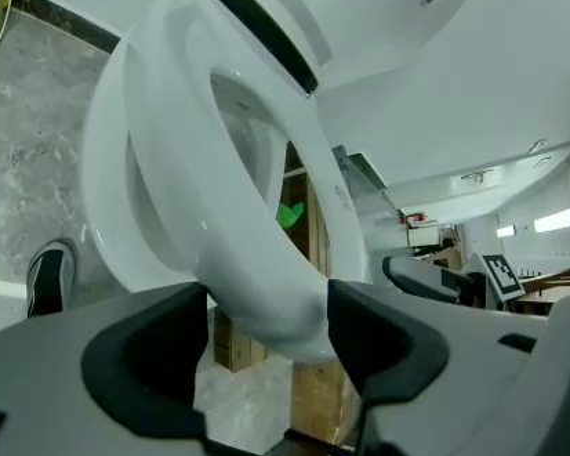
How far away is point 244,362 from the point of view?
743mm

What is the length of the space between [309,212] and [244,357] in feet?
2.157

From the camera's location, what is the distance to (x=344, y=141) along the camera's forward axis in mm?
1066

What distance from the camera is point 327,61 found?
1.316ft

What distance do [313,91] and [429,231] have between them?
447.9 centimetres

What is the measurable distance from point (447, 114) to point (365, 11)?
0.781 meters

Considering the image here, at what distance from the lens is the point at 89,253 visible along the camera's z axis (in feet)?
1.475

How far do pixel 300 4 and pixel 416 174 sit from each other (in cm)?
165.4

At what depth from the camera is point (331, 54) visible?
1.255 ft

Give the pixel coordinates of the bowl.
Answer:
[113,205]

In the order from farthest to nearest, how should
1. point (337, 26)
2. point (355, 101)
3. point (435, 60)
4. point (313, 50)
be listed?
point (355, 101) > point (435, 60) > point (313, 50) > point (337, 26)

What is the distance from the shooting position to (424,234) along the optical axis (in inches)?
153.52

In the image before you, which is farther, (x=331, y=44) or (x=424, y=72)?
(x=424, y=72)

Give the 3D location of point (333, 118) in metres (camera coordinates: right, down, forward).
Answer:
(0.228, -0.492, 0.856)

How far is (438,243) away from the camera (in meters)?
3.830

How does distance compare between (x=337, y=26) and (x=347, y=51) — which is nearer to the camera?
(x=337, y=26)

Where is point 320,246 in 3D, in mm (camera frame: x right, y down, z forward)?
(173, 92, 1027)

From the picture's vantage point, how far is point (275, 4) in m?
0.254
